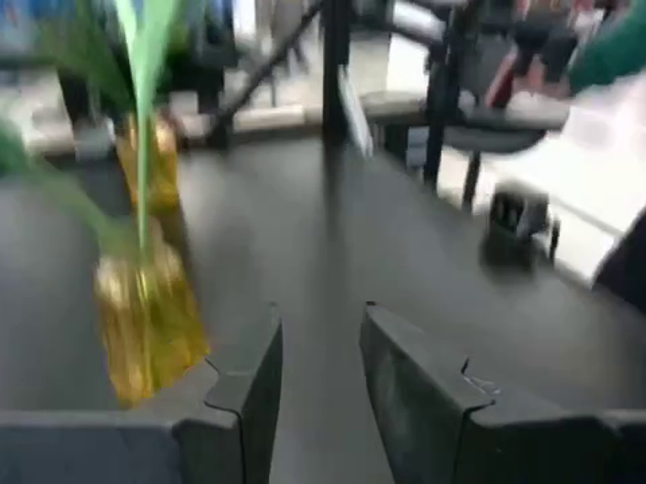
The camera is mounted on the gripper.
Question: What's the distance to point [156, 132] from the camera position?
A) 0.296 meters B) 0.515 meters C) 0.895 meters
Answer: B)

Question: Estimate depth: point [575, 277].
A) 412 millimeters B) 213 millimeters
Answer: A)

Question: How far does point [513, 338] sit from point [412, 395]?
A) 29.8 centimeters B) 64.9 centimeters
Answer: A)

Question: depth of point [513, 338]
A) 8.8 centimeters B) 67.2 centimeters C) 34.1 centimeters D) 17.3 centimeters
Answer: C)

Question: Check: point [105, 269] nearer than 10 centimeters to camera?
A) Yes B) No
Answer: B)

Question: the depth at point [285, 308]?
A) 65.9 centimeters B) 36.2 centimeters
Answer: B)

